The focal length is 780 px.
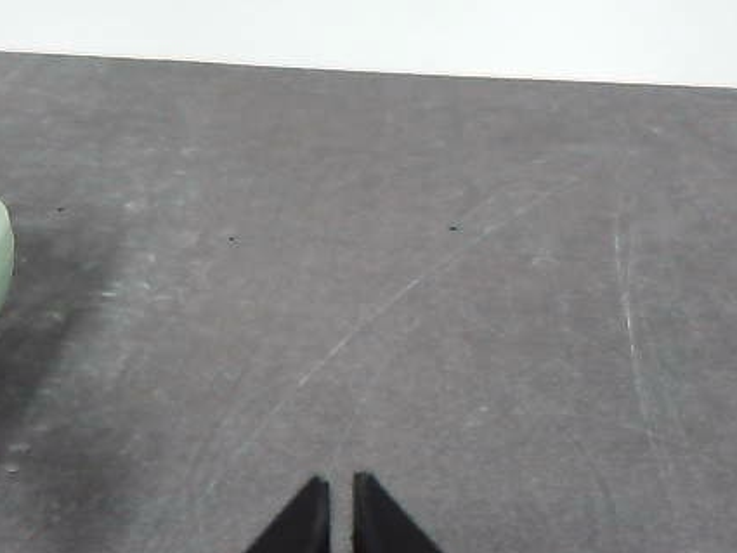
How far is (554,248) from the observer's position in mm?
440

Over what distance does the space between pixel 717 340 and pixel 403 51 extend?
1.355ft

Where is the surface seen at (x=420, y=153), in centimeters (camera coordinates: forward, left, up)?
(54.6, -3.6, 8.5)

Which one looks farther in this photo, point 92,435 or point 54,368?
point 54,368

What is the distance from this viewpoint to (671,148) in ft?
1.918

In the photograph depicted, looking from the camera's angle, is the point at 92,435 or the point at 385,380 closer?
the point at 92,435

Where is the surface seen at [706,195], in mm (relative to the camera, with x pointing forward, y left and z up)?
(514, -216, 52)

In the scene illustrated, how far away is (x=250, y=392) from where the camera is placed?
31.7 centimetres

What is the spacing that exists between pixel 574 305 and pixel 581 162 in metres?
0.190

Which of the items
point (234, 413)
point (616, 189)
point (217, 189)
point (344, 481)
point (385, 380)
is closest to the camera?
point (344, 481)

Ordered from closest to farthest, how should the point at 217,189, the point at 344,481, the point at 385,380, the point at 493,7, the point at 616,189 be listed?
1. the point at 344,481
2. the point at 385,380
3. the point at 217,189
4. the point at 616,189
5. the point at 493,7

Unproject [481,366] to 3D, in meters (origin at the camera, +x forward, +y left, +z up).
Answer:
(0.343, -0.049, -0.040)

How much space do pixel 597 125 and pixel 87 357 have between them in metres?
0.439

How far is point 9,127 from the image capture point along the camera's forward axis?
0.539 m

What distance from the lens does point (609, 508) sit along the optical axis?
27.7 cm

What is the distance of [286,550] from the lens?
0.094 metres

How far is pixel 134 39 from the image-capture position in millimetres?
687

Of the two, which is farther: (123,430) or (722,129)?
(722,129)

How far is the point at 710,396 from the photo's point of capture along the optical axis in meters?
0.336

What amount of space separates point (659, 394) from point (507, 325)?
0.241 feet

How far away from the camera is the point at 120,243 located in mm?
414

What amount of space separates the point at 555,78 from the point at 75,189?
0.432 meters

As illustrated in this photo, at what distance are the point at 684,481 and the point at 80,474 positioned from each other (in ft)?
0.720
